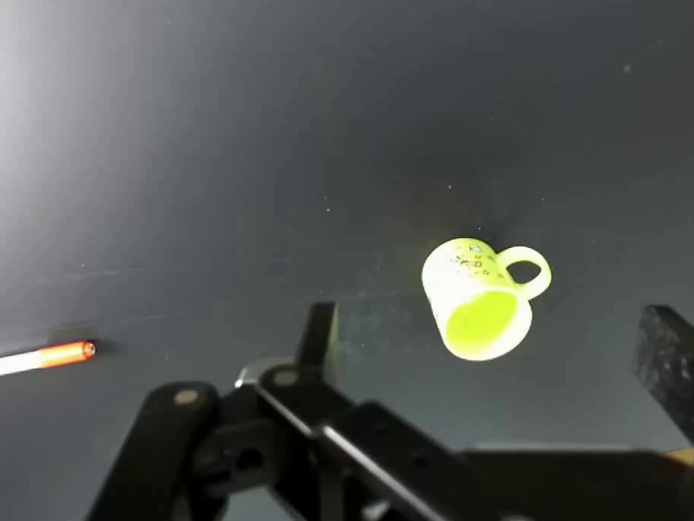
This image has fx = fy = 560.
The estimated depth of the point at (569,471) from the camera is 8.9 cm.
In this image, the depth of the cup at (464,278) is roughly 51.4 cm.
Measured from the camera, the farther of the point at (110,328) and the point at (200,92) is the point at (110,328).
The distance separating the point at (8,335) and the marker at (18,363) is roughly 3.0 cm.
